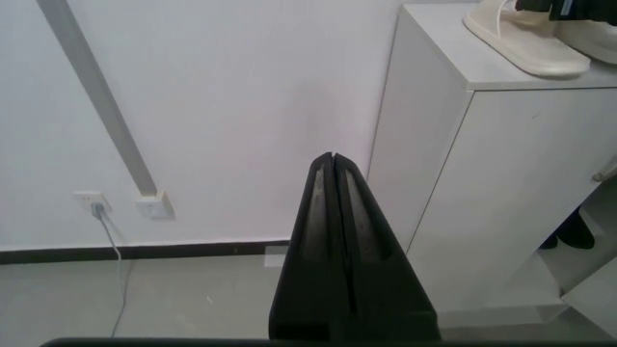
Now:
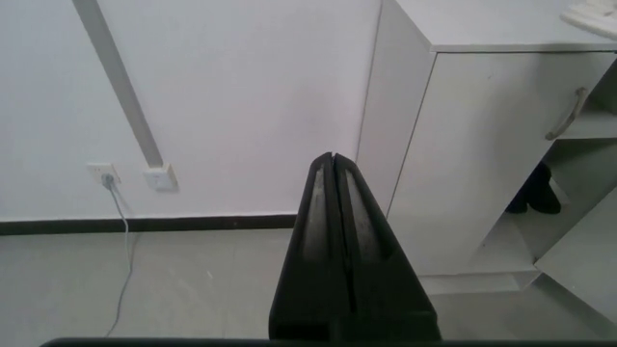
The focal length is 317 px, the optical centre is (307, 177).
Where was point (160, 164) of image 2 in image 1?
[154, 192]
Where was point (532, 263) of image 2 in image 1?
[559, 297]
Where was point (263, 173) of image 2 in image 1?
[265, 199]
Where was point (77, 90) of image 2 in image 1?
[60, 116]
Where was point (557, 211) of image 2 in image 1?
[591, 246]
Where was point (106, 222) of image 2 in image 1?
[97, 250]
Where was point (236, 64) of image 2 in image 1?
[234, 87]
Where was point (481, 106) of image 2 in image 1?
[521, 148]
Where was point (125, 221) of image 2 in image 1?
[116, 249]
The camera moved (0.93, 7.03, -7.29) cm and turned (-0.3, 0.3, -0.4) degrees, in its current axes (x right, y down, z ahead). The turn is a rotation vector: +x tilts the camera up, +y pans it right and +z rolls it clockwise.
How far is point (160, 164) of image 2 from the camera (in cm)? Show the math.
Match in image 1: (154, 192)
Lens distortion: small
Without the rotation = (154, 192) rotated by (0.3, -0.3, 0.4) degrees = (152, 189)
Parallax in y = 189 − 164 = 25 px
Pixels from centre = 189 − 177 = 12 px
Depth = (focal length × move down − pixels from centre × move ahead) / parallax = (317 × 7.03 − 12 × (-7.29)) / 25 = (2228.51 − (-87.48)) / 25 = 2315.99 / 25 = 92.6 cm
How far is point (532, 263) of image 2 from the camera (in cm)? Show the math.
Match in image 1: (559, 297)
Lens distortion: small
Without the rotation = (559, 297) rotated by (0.3, -0.3, 0.4) degrees = (555, 296)
Parallax in y = 296 − 263 = 33 px
Pixels from centre = 296 − 177 = 119 px
Depth = (focal length × move down − pixels from centre × move ahead) / parallax = (317 × 7.03 − 119 × (-7.29)) / 33 = (2228.51 − (-867.51)) / 33 = 3096.02 / 33 = 93.8 cm
